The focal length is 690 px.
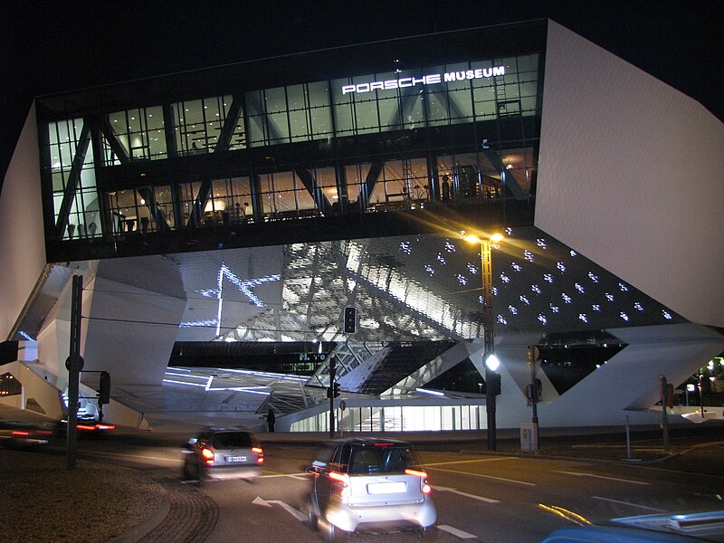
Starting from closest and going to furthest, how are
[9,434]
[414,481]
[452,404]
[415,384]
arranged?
[414,481]
[9,434]
[452,404]
[415,384]

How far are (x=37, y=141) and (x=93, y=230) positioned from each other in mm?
6608

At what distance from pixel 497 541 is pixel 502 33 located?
99.2 ft

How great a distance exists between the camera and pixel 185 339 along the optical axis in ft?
175

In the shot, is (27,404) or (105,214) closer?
(105,214)

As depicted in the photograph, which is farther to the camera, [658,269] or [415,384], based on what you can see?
[415,384]

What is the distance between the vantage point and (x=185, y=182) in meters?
39.4

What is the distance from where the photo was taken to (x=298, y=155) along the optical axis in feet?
123

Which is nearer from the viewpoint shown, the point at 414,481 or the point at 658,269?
the point at 414,481

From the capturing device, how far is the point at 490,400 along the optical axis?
85.8 ft

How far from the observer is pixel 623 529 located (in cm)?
321

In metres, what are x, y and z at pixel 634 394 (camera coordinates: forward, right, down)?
(41.53, 16.34, 7.34)

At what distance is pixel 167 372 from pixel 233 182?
1182 inches

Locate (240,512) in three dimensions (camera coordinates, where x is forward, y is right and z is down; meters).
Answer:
(12.47, -2.19, 4.34)

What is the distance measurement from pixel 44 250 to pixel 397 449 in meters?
38.3

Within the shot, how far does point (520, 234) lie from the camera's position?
116ft

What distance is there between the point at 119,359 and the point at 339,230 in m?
21.4

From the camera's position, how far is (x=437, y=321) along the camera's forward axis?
1764 inches

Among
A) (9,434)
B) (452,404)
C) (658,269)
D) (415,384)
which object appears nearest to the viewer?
(9,434)

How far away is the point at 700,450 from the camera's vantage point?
82.4ft

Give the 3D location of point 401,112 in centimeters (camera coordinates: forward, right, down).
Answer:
(3666, 208, -840)

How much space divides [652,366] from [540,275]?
9.39 meters

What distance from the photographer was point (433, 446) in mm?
30672
